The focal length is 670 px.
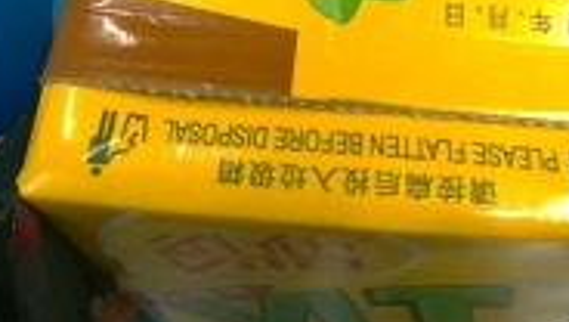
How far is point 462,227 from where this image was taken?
66mm

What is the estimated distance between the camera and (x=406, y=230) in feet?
0.218

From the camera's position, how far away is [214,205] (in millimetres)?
67

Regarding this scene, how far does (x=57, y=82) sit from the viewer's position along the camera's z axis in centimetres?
7.0

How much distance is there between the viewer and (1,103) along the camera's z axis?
0.079 metres

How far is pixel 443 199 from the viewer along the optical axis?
6.7 cm

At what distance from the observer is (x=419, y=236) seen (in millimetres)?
67

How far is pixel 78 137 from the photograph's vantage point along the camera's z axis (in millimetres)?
69

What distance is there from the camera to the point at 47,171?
0.068 metres

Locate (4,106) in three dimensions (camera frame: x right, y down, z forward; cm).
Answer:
(-3.3, -0.6, 7.8)
